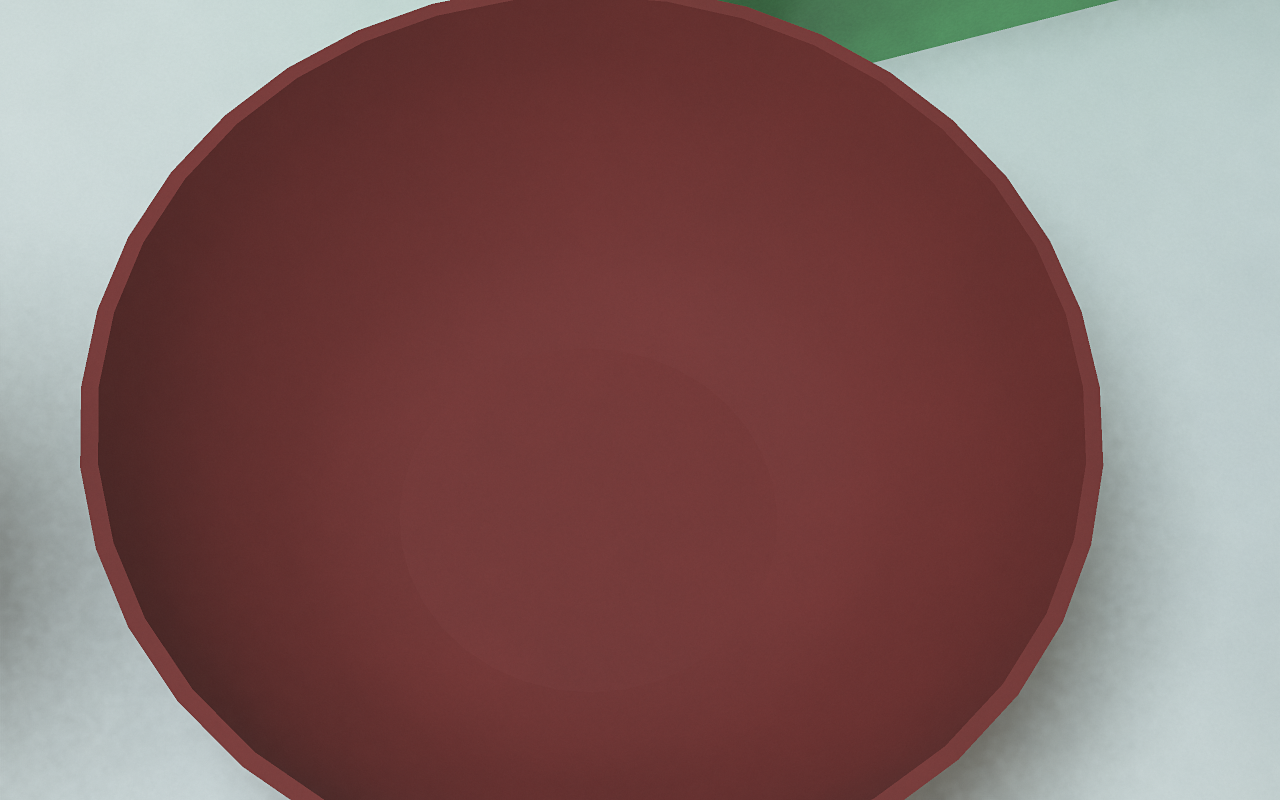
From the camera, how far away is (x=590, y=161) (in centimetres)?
43.2

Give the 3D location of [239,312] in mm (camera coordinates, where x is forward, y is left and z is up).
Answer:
(405, 76, 17)

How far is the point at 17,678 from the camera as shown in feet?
1.314

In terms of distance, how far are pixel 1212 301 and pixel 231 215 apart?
0.205m

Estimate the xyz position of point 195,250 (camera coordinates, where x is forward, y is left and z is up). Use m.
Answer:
(0.394, 0.082, 0.028)

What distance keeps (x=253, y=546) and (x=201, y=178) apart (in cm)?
6.8

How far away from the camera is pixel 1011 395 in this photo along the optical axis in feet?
1.296

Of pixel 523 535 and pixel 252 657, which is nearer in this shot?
pixel 252 657

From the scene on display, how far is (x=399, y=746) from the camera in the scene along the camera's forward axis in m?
0.379

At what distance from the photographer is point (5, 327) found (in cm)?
43.6

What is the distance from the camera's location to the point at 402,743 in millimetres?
380

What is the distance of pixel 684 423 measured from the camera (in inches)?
16.85

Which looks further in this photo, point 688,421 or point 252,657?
point 688,421

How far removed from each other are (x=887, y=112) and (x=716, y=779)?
0.427ft

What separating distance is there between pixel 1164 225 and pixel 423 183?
16.1 centimetres

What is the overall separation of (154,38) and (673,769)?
0.205 metres

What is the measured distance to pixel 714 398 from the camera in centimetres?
43.1

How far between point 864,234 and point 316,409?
113mm

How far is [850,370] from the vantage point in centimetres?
42.4

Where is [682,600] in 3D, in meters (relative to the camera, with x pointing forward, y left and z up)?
(0.410, -0.008, -0.039)
